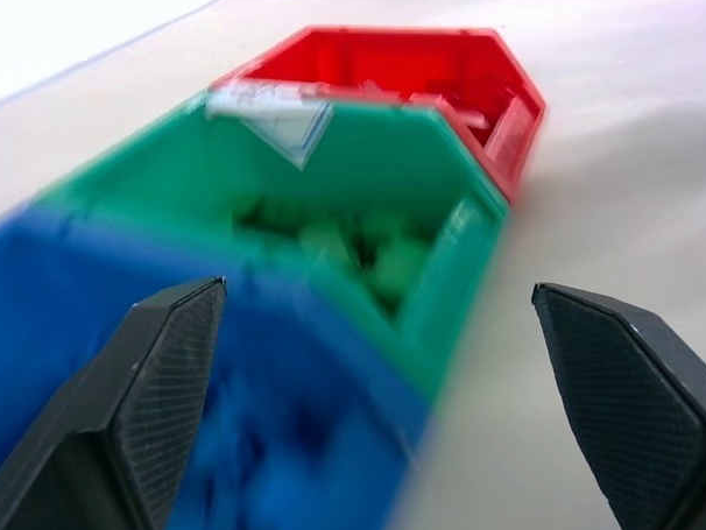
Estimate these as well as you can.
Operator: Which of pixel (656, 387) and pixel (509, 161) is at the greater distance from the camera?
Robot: That would be pixel (509, 161).
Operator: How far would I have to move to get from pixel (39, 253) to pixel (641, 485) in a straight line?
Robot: It comes to 0.195 metres.
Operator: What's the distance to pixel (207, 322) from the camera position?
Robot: Roughly 0.090 metres.
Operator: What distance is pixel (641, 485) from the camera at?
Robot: Maybe 0.067 metres.
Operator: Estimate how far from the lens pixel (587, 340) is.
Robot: Approximately 0.081 metres.
